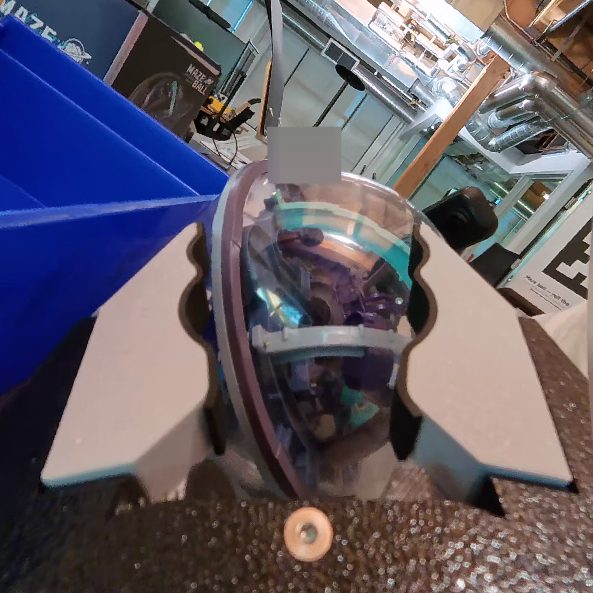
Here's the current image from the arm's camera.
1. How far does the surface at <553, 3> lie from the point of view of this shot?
297.6 cm
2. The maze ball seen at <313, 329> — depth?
11.6 cm
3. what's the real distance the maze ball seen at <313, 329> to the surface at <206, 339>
6.5 cm
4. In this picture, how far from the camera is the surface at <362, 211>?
14.1 cm
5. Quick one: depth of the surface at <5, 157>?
28.8 cm
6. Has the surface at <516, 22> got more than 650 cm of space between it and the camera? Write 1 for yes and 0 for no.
0
